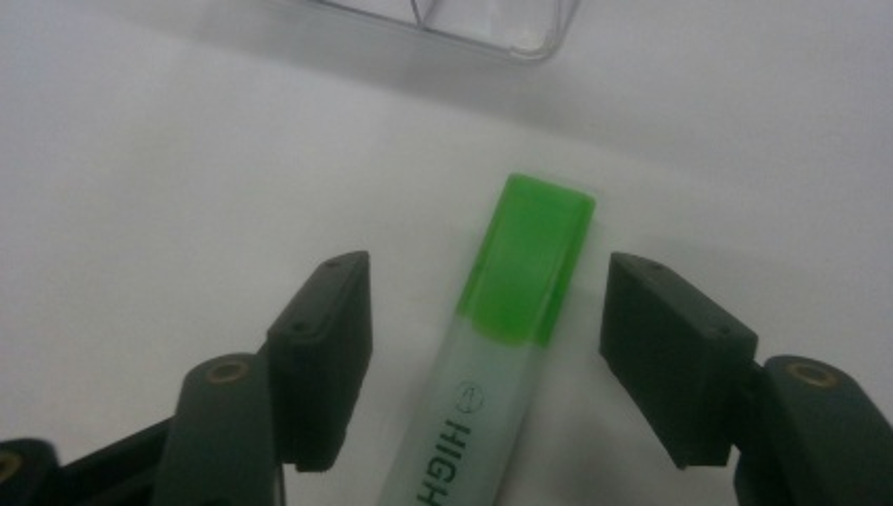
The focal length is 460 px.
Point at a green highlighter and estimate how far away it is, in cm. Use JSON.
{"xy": [453, 454], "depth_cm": 10.3}
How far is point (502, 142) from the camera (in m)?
0.135
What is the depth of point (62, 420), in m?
0.136
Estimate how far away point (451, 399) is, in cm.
10.6
